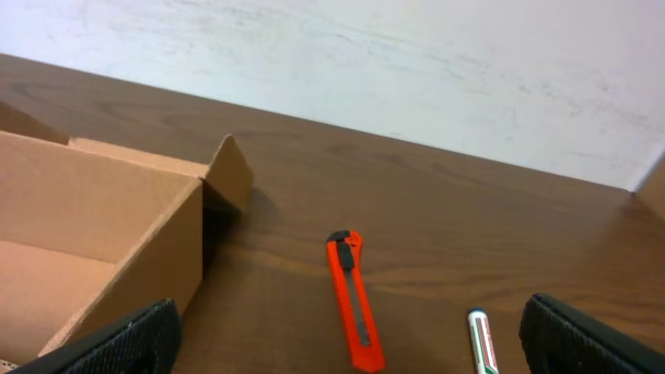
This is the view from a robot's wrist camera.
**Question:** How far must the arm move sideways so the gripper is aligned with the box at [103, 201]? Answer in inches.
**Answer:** Left: 6.9 inches

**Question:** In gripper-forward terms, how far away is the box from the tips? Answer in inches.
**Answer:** 6.1 inches

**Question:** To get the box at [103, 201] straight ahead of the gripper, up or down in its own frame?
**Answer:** Down

